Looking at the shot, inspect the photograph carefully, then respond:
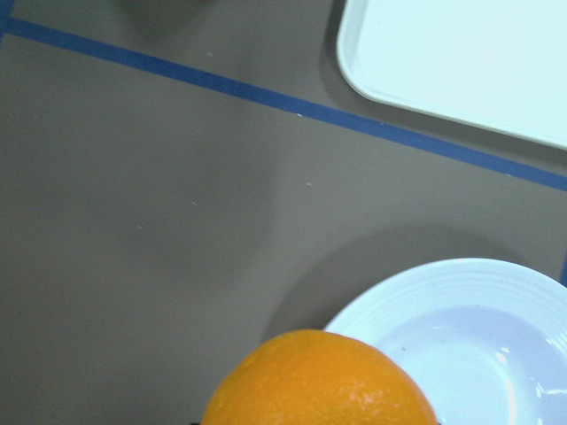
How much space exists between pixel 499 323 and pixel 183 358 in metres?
0.196

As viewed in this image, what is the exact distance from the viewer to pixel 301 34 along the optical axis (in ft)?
0.865

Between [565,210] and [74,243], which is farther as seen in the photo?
[565,210]

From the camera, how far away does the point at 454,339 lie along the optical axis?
26.0 centimetres

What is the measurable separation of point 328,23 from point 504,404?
0.273m

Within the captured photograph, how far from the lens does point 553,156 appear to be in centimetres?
28.1

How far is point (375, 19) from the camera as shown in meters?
0.265

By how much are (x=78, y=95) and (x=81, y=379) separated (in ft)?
0.571

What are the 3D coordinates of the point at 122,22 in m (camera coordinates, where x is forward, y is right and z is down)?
(0.253, -0.099, -0.118)

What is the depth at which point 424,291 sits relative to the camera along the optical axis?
0.780 ft

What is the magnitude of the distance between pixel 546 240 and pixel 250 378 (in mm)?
243

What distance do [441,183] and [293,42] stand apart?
0.134 meters

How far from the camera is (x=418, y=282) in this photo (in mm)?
236

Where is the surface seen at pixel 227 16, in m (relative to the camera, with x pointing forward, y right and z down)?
(0.259, -0.035, -0.125)

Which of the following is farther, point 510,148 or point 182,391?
point 510,148

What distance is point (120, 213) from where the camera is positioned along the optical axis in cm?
25.3

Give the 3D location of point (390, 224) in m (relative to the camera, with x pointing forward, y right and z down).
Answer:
(0.270, 0.070, 0.007)

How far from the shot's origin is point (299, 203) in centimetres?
26.4

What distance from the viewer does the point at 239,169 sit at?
26.0 cm

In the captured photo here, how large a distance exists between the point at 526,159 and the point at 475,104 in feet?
0.173

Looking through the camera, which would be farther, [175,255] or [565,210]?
[565,210]
